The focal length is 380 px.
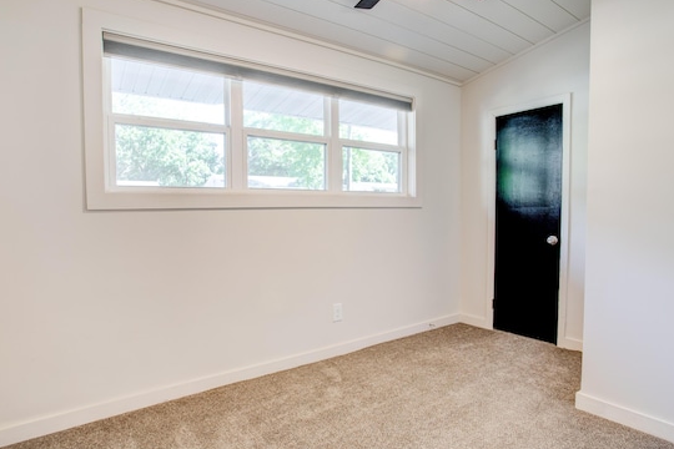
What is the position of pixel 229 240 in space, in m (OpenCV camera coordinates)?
(-0.71, 0.10, 2.49)

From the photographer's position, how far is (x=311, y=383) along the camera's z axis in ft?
8.22

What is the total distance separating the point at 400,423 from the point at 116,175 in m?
2.13

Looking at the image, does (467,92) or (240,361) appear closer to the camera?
(240,361)

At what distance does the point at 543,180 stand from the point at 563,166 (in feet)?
0.64

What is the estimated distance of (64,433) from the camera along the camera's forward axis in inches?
76.8

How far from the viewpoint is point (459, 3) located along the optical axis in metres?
2.59

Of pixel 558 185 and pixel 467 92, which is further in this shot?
pixel 467 92

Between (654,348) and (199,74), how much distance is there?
3043 mm

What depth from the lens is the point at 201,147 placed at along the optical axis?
8.10 feet

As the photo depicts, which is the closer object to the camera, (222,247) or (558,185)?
(222,247)

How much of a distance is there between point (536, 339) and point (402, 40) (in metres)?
2.79

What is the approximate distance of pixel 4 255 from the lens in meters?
1.86

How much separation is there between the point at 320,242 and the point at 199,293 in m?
0.95

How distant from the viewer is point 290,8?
2455 millimetres

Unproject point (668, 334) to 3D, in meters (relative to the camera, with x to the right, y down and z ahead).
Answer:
(1.66, 0.55, 1.87)

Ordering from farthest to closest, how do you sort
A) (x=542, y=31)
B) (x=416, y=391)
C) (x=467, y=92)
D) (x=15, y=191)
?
1. (x=467, y=92)
2. (x=542, y=31)
3. (x=416, y=391)
4. (x=15, y=191)

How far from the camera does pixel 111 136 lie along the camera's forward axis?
85.8 inches

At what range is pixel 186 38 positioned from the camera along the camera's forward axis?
231 cm

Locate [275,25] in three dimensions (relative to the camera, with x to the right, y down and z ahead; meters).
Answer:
(-0.43, -1.37, 2.62)

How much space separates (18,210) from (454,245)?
344 cm

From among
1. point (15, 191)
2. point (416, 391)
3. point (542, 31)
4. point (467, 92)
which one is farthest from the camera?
point (467, 92)

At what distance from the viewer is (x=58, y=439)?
1895mm
